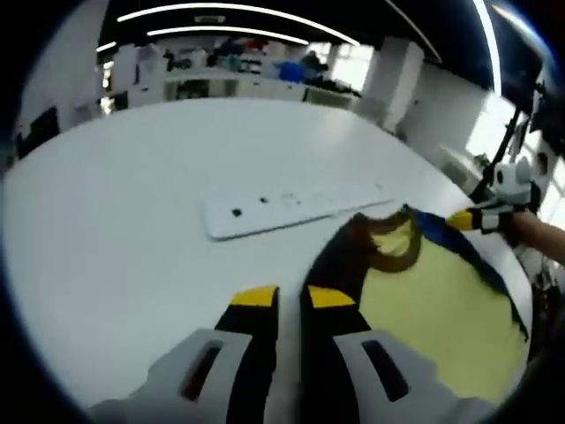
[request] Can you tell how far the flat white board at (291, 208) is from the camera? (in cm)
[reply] ~20.3 cm
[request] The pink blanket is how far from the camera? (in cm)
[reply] no pink blanket in this image
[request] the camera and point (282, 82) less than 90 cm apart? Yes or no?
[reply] no
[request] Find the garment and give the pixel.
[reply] (433, 300)
